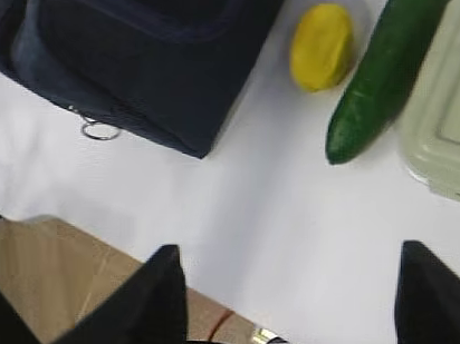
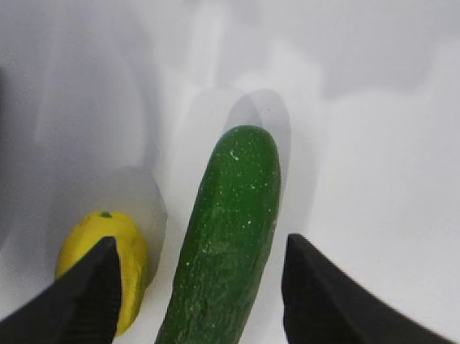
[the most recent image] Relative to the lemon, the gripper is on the right.
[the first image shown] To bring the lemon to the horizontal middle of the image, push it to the left.
